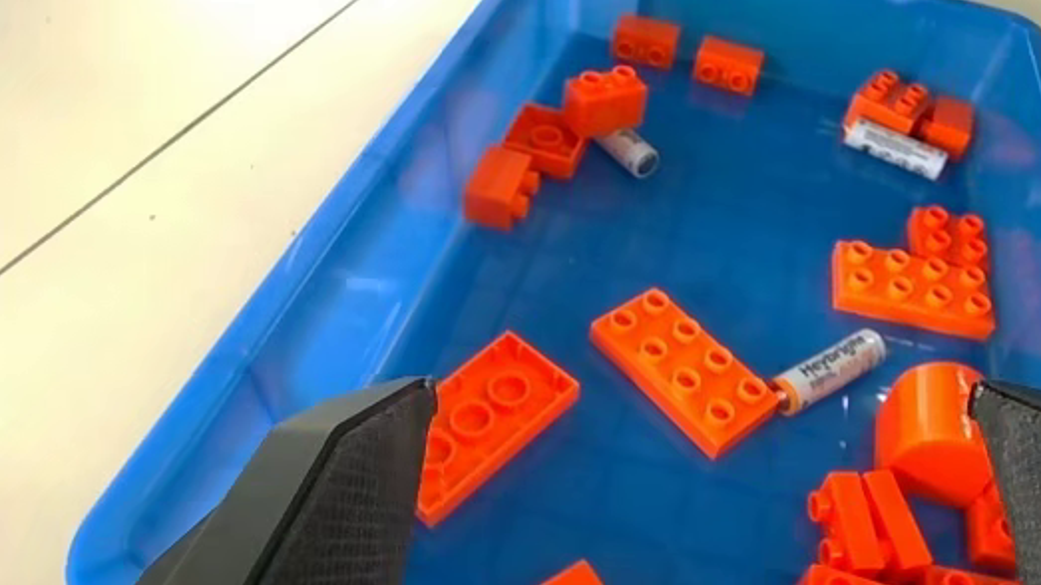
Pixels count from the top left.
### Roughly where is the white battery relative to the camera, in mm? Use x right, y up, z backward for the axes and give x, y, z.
63, -8, -258

